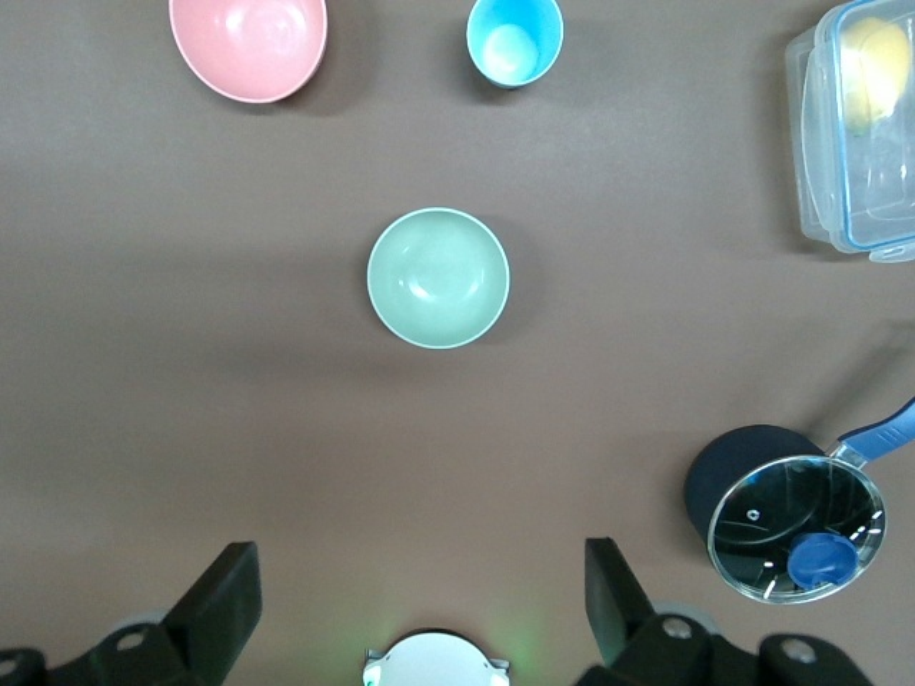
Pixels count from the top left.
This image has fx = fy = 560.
A straight line from the green bowl located at (439, 279) to the blue bowl located at (512, 35) would be 235 mm long.
In reality, the green bowl located at (439, 279) is 139 mm wide.
Seen from the camera, the green bowl located at (439, 279) lies at a depth of 568 mm.
